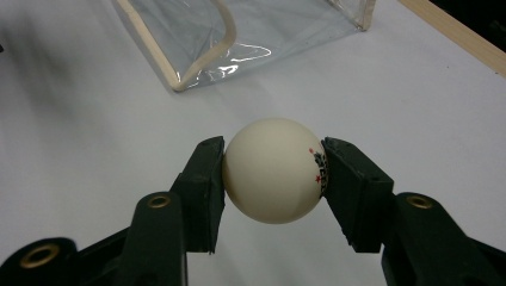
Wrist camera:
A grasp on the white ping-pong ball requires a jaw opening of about 31mm.
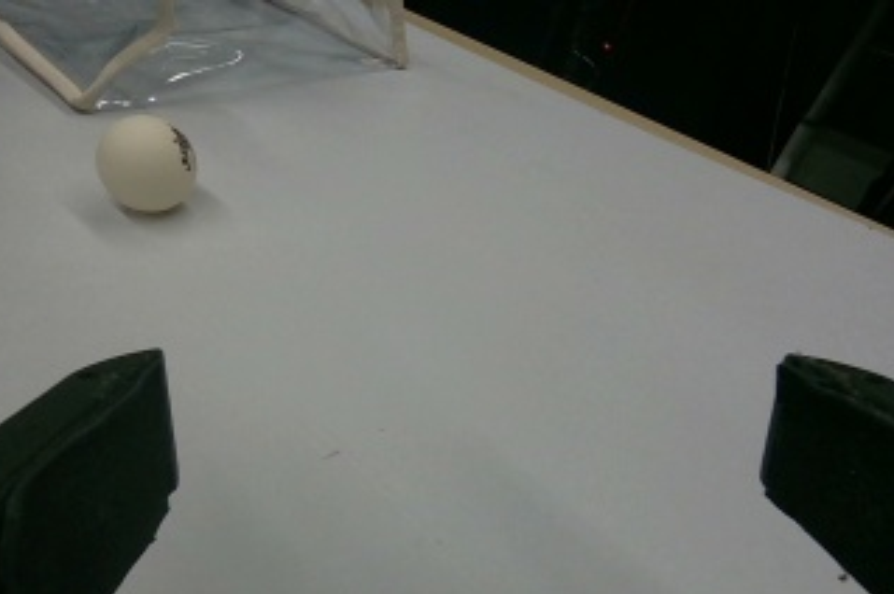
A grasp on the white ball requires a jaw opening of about 38mm.
